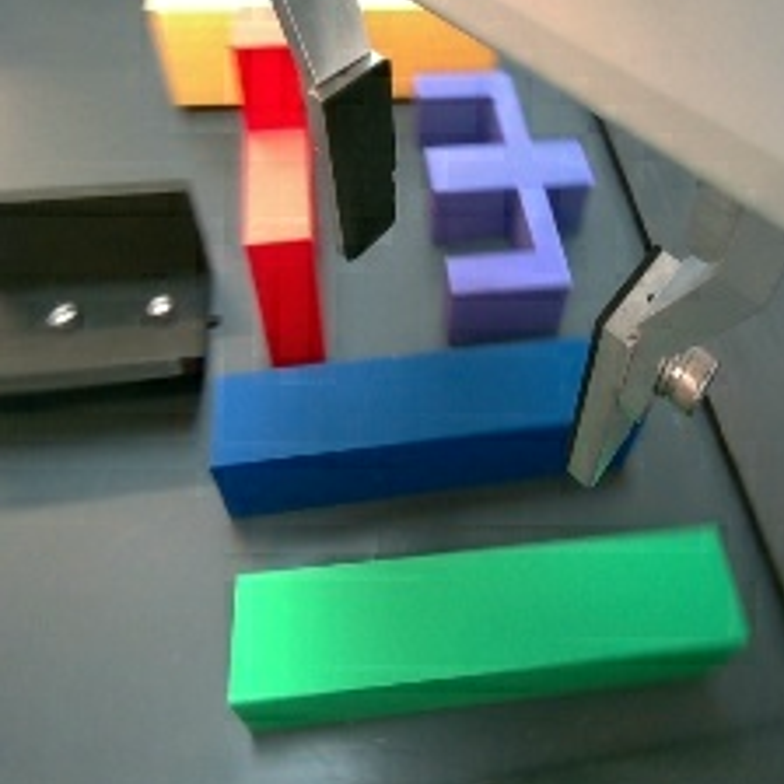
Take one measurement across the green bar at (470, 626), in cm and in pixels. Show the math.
Real size: about 19.9 cm
Opposite edges: (234, 655), (738, 595)
Size in pixels = sqrt((738 - 234)^2 + (655 - 595)^2) = 508 px
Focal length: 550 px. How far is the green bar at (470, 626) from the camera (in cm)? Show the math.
Distance from the camera = focal length * real size / size in pixels = 550 * 19.9 / 508 = 21.5 cm
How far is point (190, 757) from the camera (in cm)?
21.8
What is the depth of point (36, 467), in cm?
26.5
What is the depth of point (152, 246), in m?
0.30
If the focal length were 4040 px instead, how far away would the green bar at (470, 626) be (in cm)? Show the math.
Distance from the camera = focal length * real size / size in pixels = 4040 * 19.9 / 508 = 158.3 cm
